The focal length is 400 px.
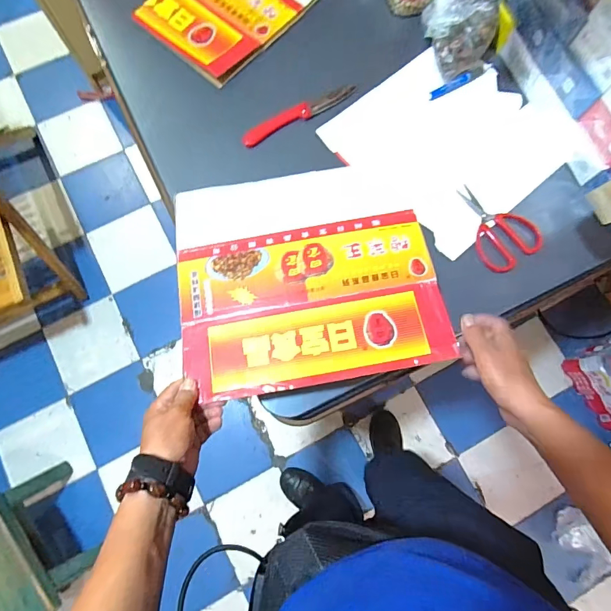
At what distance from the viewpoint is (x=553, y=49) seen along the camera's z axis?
23.06 inches

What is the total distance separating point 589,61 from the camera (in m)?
0.55

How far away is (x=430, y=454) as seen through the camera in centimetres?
124.5

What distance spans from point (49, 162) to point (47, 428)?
906mm

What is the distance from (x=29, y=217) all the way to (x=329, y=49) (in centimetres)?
120.0

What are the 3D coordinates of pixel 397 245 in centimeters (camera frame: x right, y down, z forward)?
(12.3, -8.0, 53.5)

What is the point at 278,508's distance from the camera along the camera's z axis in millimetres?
1193

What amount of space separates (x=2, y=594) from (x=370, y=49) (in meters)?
1.33

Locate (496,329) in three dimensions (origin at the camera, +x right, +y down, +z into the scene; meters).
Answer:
(0.226, 0.029, 0.476)

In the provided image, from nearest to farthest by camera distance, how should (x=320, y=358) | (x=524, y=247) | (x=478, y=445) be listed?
(x=320, y=358) → (x=524, y=247) → (x=478, y=445)

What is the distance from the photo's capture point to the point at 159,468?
15.07 inches

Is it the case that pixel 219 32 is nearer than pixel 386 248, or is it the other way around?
pixel 386 248

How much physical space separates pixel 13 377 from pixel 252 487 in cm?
86.1

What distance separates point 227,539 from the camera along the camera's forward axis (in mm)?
1165

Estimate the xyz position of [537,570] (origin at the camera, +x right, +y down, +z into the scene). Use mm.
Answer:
(256, 292, 442)

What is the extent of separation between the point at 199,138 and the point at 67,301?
94.6 centimetres

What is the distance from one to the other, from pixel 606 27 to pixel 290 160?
1.458ft

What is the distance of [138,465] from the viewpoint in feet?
1.25

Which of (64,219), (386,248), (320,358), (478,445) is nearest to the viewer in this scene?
(320,358)

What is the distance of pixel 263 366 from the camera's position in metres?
0.49

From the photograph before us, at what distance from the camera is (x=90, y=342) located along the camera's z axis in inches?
50.86

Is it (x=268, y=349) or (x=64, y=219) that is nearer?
(x=268, y=349)

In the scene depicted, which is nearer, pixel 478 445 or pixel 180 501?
pixel 180 501
